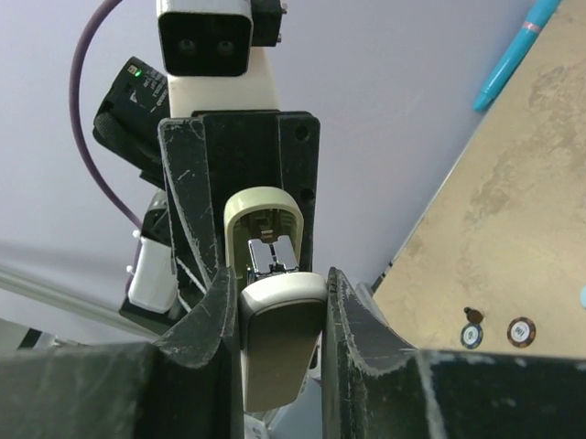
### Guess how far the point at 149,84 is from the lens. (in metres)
Roughly 0.258 metres from the viewpoint.

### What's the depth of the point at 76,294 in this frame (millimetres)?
I'd estimate 849 millimetres.

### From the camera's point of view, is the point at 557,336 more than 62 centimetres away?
no

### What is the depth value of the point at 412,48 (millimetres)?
The depth is 777 millimetres.

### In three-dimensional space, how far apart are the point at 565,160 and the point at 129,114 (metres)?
0.585 metres

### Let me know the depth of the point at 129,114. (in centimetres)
About 25.5 centimetres from the camera.

